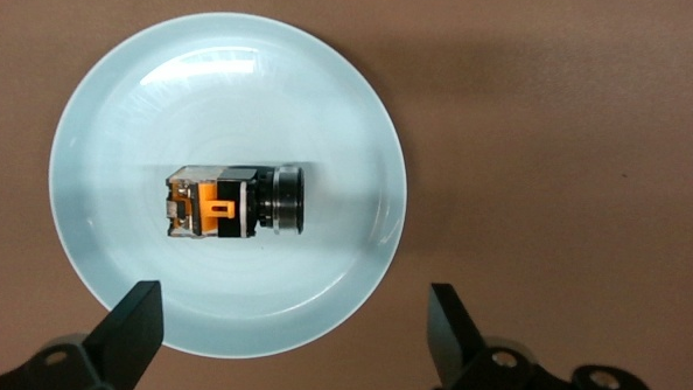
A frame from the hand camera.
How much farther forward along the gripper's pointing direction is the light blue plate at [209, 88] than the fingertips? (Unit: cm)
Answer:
8.4
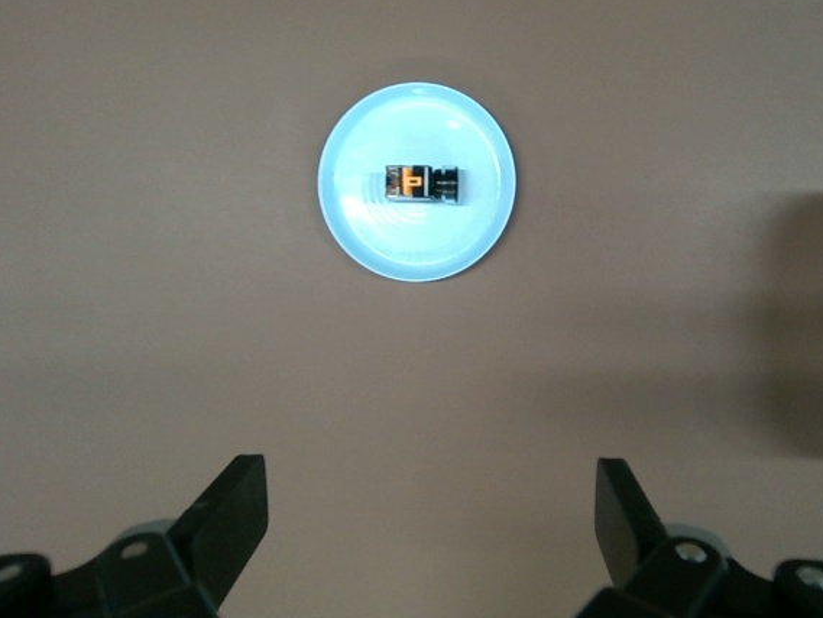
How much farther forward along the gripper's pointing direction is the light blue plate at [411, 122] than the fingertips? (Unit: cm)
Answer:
38.9
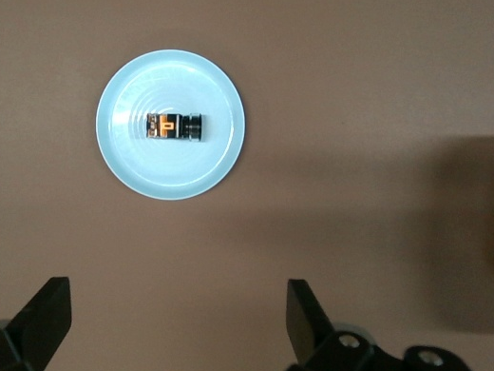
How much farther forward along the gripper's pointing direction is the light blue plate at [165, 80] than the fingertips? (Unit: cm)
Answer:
31.6
